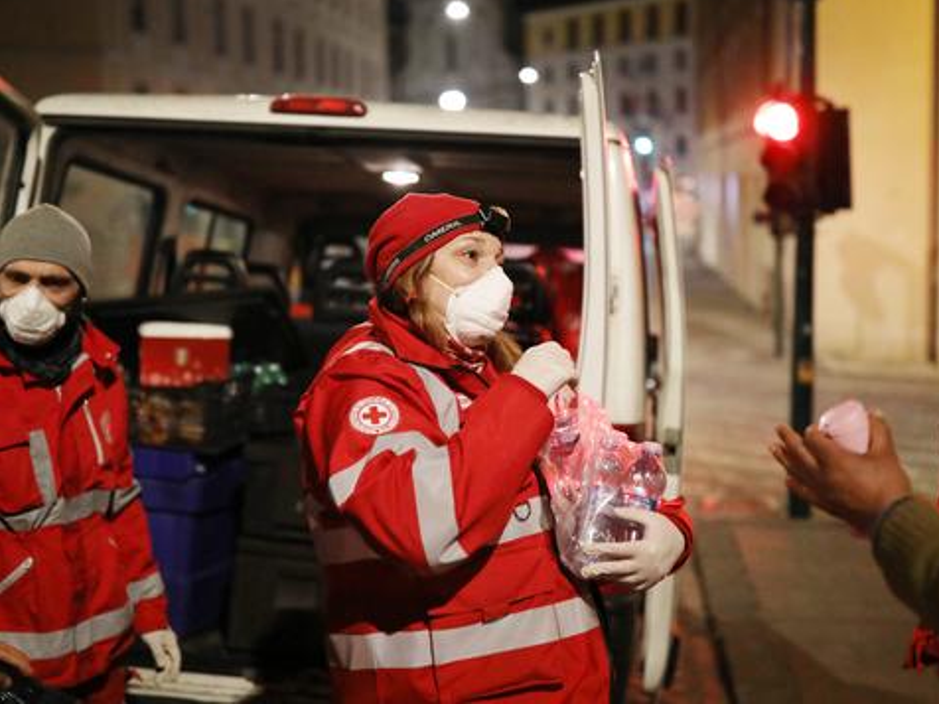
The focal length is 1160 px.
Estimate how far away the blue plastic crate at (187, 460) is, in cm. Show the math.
Edges: (133, 461), (241, 464)
Physical size ≈ 35.7 cm
Size in pixels = √((241 - 133)² + (464 - 461)²) = 108 px
Depth = focal length × physical size / size in pixels = 1160 × 35.7 / 108 = 383.4 cm
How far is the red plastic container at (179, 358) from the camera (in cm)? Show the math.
Edges: (137, 354), (231, 354)
Physical size ≈ 34.3 cm
Size in pixels = 231 - 137 = 94 px
Depth = focal length × physical size / size in pixels = 1160 × 34.3 / 94 = 423.3 cm
